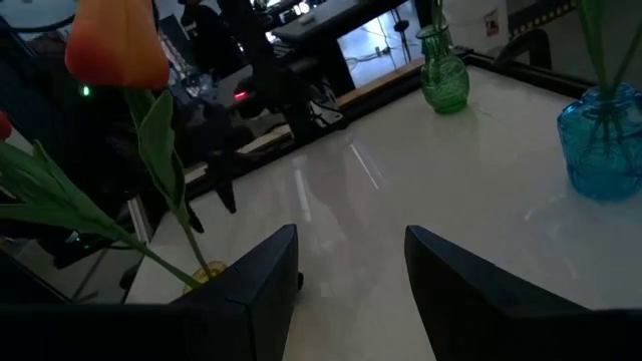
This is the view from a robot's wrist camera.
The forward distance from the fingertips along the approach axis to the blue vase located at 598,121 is 18 cm.
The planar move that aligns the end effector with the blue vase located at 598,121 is 22 cm right and 1 cm up.
